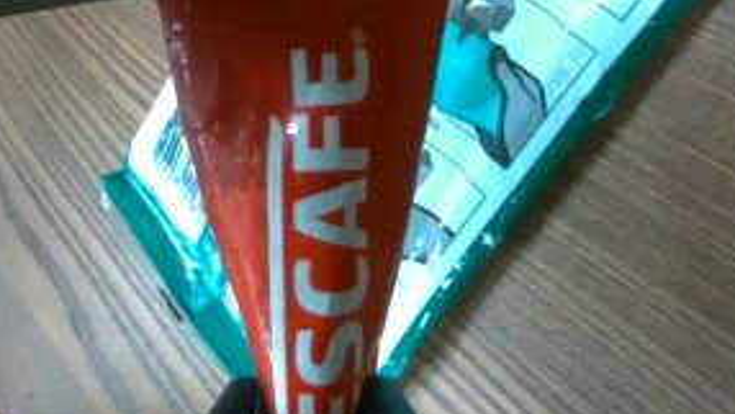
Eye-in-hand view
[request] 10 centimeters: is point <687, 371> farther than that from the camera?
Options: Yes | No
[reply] Yes
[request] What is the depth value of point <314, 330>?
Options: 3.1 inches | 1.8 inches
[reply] 3.1 inches
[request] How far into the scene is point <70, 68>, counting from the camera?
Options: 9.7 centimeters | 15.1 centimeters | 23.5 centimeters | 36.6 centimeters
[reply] 36.6 centimeters
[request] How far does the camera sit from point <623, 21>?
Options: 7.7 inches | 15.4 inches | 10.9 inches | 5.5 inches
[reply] 7.7 inches
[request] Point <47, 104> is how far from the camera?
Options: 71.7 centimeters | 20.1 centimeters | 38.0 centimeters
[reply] 38.0 centimeters
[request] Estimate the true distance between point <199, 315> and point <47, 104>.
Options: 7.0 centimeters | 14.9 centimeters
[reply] 14.9 centimeters
